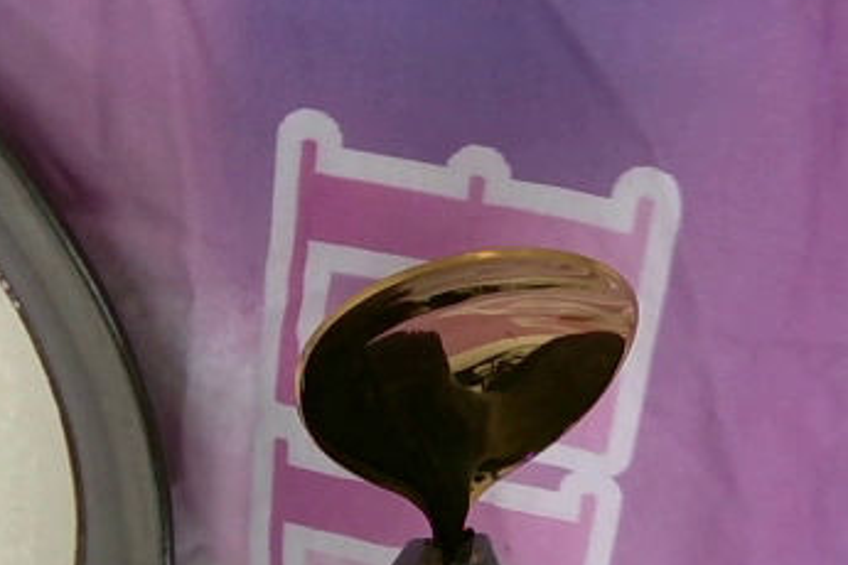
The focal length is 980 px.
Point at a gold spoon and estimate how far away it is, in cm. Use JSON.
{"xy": [468, 362], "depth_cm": 12.6}
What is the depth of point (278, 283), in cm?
19.0
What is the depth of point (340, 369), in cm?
12.2
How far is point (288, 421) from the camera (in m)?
0.199
